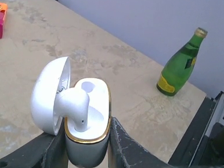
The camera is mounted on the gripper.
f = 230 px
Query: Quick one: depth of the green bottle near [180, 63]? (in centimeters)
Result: Approximately 56.0 centimeters
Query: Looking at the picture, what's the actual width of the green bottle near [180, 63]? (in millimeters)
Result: Approximately 57 millimeters
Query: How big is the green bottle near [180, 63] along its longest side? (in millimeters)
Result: Approximately 186 millimeters
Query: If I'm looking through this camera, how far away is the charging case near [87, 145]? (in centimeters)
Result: Approximately 10.2 centimeters
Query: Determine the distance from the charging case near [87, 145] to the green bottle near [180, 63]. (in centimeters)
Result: Approximately 50.7 centimeters
